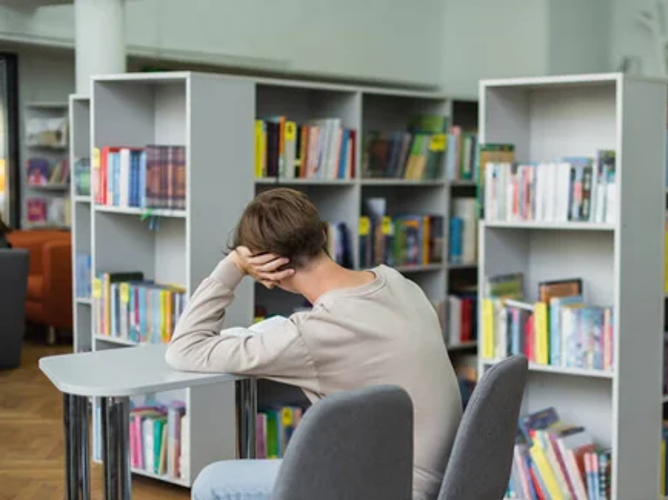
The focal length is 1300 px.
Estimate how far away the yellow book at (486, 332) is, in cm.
545.7
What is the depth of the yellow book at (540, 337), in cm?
528.1
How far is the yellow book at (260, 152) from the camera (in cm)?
582.8
